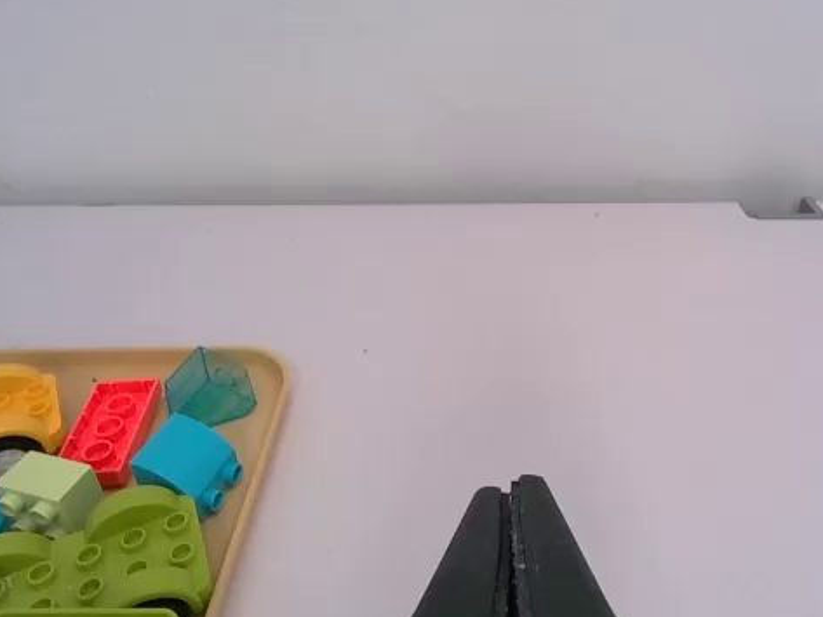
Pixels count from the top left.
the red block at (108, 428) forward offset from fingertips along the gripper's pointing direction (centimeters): 19
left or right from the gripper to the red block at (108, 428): left
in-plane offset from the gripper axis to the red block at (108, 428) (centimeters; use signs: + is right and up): -20, -14
